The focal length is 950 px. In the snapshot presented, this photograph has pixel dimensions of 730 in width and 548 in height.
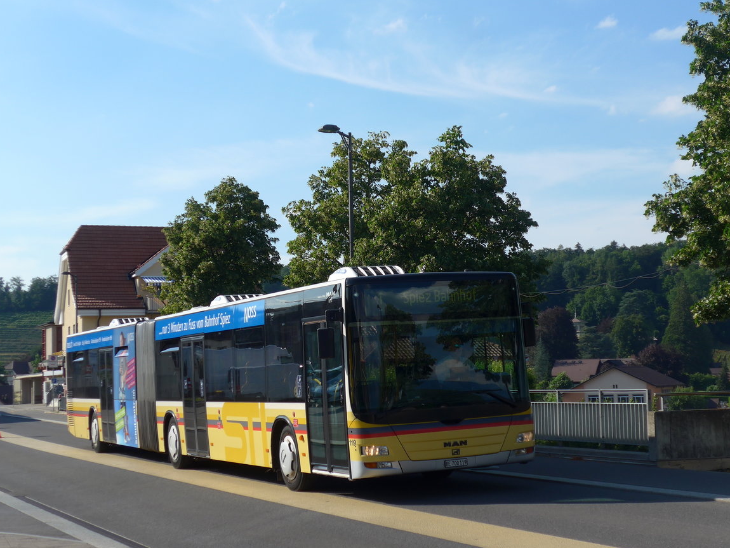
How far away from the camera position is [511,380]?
12.2 meters

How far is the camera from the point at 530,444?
40.3ft

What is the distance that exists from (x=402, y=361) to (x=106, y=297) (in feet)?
176

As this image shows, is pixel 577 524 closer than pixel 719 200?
Yes

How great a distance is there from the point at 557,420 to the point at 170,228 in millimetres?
25988

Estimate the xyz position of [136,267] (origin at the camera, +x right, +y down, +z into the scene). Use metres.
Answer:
(-15.68, -0.48, 65.31)

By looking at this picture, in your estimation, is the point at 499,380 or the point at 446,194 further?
the point at 446,194

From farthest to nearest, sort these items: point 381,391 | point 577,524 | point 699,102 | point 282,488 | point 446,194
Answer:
point 446,194, point 699,102, point 282,488, point 381,391, point 577,524

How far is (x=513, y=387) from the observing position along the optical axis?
12.2 metres

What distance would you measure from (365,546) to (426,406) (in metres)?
3.12

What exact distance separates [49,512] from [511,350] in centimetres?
628

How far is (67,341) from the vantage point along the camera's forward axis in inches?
1044

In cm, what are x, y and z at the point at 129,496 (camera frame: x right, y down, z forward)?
(-339, 321, 1371)

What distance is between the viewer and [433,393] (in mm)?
11758

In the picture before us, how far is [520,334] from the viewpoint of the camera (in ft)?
41.0

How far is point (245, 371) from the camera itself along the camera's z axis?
14934 mm

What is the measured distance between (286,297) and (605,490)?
5.11 meters

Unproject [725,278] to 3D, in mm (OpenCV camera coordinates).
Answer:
(8345, 103, 22096)

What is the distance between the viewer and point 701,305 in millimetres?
21419

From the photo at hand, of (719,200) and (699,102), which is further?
(699,102)

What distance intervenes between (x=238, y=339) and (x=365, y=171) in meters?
23.2

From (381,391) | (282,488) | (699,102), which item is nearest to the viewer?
(381,391)

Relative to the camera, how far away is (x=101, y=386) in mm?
22906
